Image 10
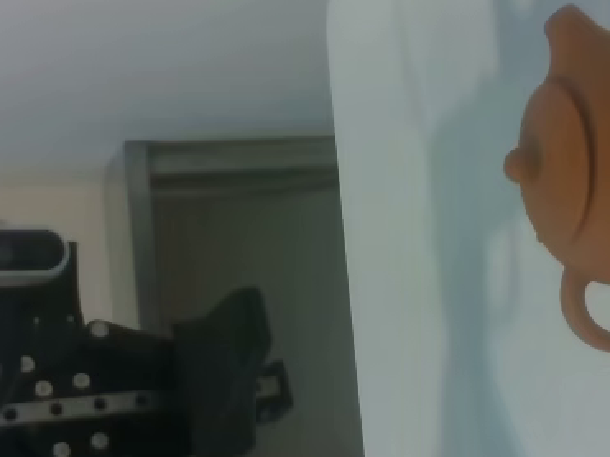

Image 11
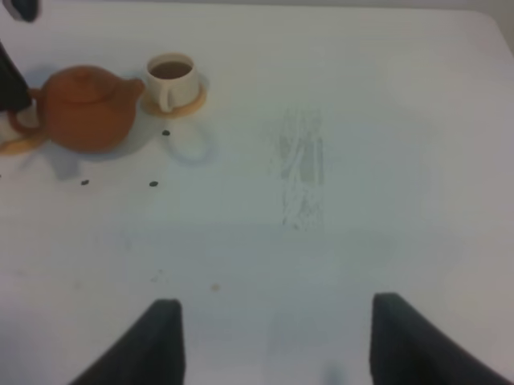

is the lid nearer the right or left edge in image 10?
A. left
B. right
B. right

